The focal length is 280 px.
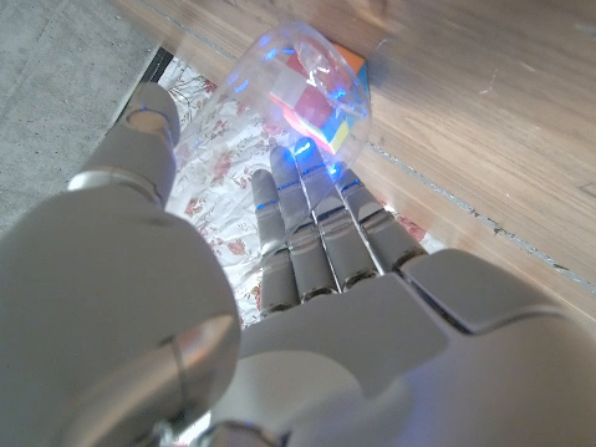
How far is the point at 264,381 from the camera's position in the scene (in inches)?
2.35

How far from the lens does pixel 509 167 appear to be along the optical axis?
0.556 feet

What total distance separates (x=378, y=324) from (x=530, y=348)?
0.094ft

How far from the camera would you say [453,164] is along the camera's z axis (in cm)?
21.8

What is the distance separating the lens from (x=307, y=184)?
0.130 meters

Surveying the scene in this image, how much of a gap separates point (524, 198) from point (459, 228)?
0.175 metres

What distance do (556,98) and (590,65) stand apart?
0.019 meters

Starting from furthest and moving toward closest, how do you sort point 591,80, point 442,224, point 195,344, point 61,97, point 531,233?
point 61,97, point 442,224, point 531,233, point 591,80, point 195,344

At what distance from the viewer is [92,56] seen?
72.4 cm

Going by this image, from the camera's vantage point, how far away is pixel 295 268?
0.111 meters

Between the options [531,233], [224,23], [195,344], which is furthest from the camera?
[224,23]

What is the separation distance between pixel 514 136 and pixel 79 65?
917 millimetres

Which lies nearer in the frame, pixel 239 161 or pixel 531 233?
pixel 239 161

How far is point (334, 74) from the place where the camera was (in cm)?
12.8

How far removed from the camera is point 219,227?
130 mm

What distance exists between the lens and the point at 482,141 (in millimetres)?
166

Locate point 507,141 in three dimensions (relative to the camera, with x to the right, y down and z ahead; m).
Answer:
(0.117, -0.042, 0.151)

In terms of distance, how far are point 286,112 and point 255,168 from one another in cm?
2.8

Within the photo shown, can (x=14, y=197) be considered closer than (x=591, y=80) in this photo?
No

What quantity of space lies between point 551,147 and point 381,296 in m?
0.133

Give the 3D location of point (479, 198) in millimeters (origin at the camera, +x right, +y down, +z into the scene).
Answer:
(160, -20, 238)

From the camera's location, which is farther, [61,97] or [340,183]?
[61,97]

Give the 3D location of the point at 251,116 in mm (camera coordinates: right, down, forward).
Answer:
(-21, -45, 130)
